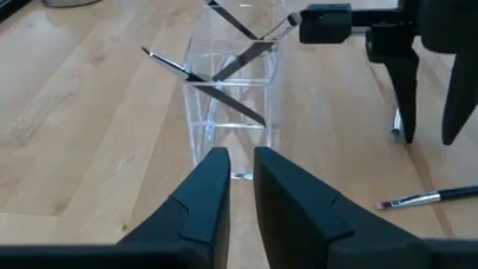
| gripper translation to the silver ferrule near (427, 197) (inches; use signs: + is right and down and forward) | (5.1, 3.3, 4.0) |
